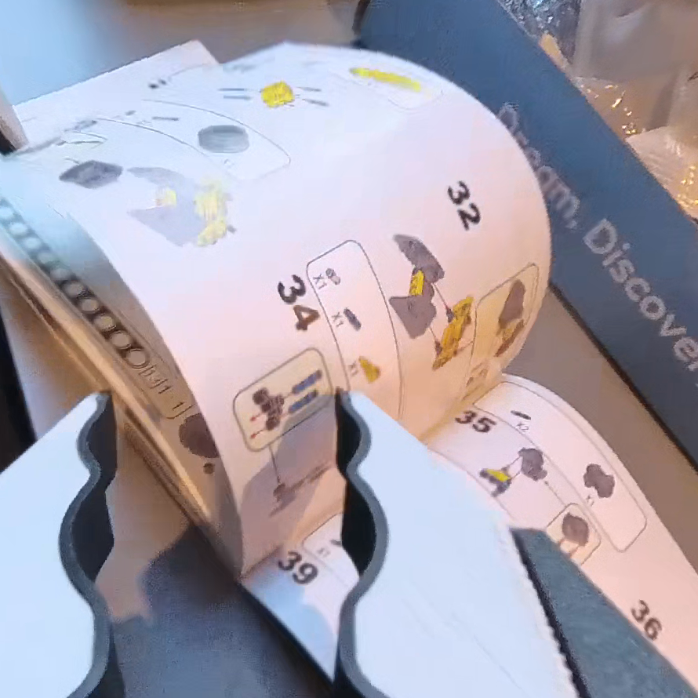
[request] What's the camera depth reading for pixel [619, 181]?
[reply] ~9.7 inches
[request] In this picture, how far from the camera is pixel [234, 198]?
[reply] ~6.2 inches
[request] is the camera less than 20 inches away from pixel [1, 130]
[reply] Yep
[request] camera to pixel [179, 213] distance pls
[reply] ~5.9 inches
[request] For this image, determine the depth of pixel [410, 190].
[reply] ~7.1 inches
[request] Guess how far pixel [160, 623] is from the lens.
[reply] ~6.2 inches
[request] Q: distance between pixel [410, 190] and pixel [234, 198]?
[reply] ~1.9 inches
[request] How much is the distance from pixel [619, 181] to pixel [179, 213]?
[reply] ~6.3 inches
